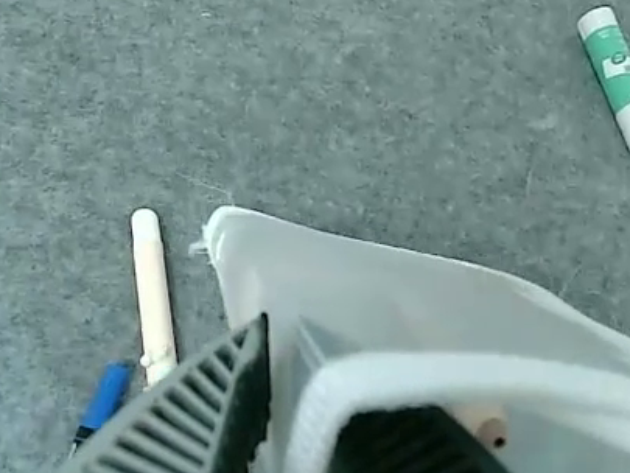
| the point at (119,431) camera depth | 10 centimetres. |
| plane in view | False. |
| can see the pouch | True. |
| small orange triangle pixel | Small orange triangle not found. |
